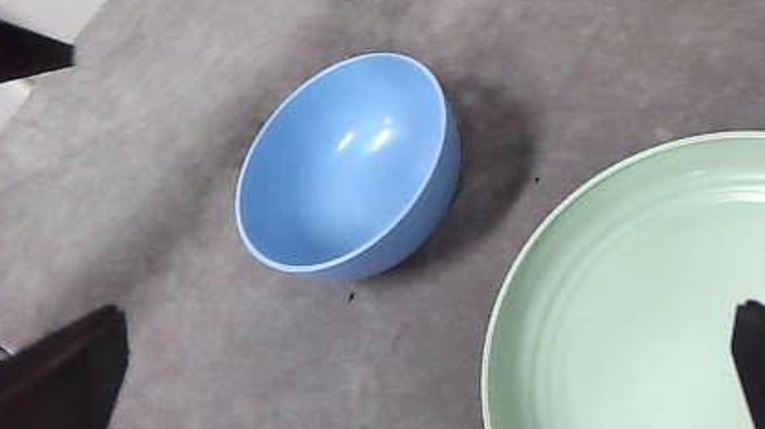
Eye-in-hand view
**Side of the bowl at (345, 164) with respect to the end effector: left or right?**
Left.

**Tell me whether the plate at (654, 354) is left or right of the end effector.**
Right.

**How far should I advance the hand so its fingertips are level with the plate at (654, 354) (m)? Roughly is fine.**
Around 0.19 m.

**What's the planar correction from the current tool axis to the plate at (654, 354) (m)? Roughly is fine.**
Right 0.09 m / down 0.14 m.

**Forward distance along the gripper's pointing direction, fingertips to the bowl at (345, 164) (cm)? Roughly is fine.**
Around 36 cm.

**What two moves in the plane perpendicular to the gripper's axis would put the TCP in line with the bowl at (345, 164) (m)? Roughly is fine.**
Left 0.05 m / down 0.13 m.

